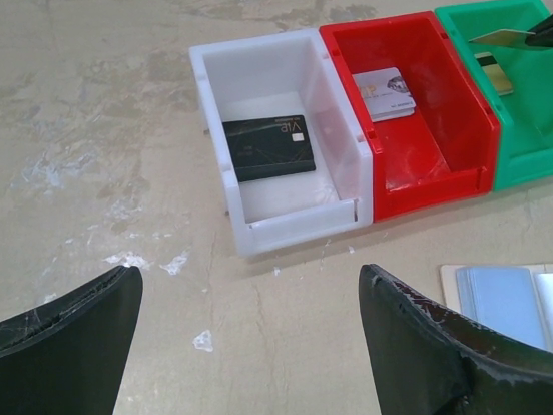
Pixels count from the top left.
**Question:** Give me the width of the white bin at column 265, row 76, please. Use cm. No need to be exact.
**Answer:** About 12 centimetres

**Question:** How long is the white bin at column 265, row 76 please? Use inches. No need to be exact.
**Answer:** About 7 inches

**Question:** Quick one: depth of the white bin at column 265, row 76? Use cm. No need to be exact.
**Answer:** About 42 centimetres

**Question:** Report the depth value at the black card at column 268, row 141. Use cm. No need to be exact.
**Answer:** About 42 centimetres

